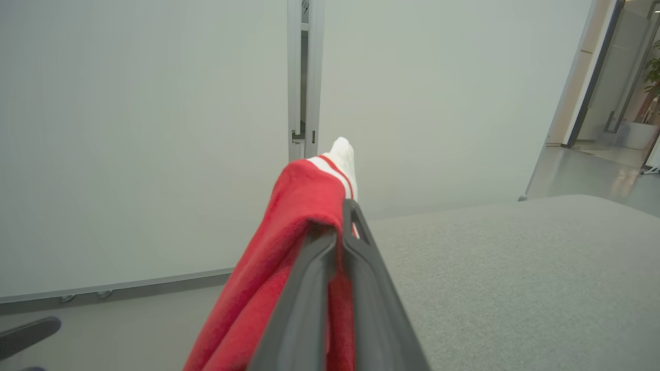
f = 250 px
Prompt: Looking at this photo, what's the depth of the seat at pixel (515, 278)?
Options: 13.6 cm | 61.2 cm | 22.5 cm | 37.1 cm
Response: 37.1 cm

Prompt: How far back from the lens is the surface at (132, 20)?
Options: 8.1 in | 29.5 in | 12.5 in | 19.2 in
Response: 19.2 in

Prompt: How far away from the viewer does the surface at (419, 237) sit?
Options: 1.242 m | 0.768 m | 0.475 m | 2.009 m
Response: 0.475 m

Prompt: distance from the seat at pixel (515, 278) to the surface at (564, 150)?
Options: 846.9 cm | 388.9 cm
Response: 388.9 cm

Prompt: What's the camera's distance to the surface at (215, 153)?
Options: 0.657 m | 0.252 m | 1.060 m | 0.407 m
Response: 0.657 m

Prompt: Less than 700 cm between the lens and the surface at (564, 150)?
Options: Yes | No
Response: Yes

